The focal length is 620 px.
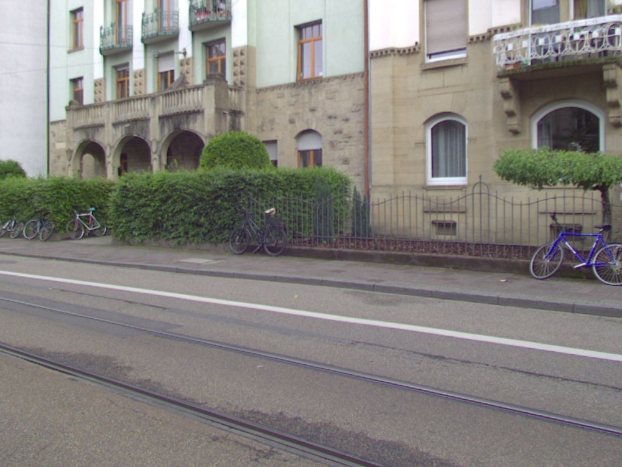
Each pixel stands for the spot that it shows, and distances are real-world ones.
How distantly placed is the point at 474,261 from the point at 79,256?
10163 mm

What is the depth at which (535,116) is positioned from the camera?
16531 millimetres

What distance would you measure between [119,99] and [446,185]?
16.7 metres

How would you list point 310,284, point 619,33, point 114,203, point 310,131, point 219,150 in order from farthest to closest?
point 310,131
point 114,203
point 219,150
point 619,33
point 310,284

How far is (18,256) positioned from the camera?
16.6 metres

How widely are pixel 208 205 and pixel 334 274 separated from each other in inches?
205

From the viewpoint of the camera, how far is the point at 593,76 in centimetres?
1535

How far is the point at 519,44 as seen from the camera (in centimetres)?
1554

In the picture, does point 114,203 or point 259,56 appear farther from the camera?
point 259,56

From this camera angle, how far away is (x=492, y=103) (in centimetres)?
1697

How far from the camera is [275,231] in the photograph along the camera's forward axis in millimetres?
14220

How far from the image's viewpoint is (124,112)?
79.6 feet

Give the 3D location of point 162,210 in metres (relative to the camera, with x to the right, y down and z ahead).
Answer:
(-4.07, -0.63, 16.83)

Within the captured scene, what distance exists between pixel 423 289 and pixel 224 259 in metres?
5.90

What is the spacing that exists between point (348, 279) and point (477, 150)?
868 centimetres

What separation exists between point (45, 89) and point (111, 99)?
12.0 metres

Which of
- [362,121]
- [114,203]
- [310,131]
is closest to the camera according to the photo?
[114,203]

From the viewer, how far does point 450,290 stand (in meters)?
9.53

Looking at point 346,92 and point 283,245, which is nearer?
point 283,245

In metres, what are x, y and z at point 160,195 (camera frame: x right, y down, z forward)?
(-4.31, -1.06, 17.47)

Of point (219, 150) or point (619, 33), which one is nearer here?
point (619, 33)

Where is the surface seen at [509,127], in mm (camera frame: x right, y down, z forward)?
(5236, -2743, 16504)

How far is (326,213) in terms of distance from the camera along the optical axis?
15326mm
